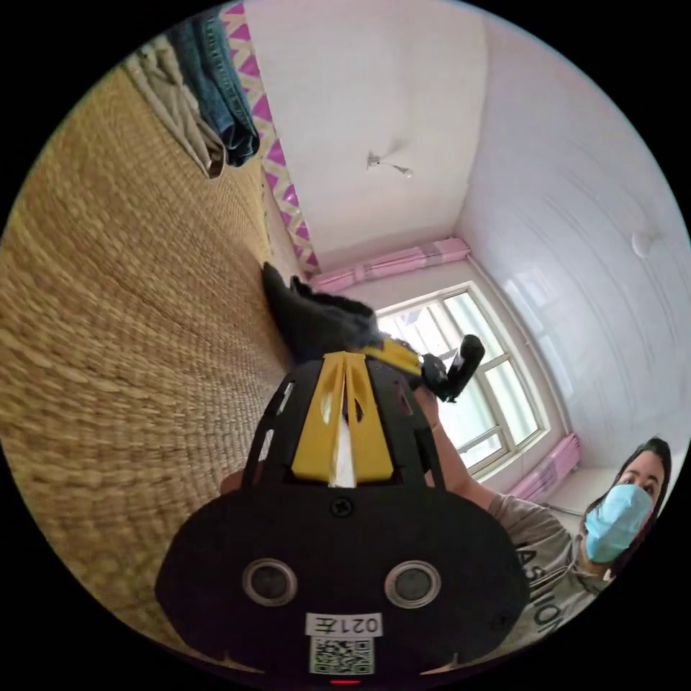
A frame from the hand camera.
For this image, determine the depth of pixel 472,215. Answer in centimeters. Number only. 174.5
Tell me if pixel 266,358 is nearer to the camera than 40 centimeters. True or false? true
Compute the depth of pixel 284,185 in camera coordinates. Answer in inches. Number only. 47.9
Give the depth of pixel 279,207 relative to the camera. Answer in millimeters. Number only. 1367
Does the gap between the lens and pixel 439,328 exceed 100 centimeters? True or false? true
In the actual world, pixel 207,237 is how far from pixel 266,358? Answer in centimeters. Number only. 14.0
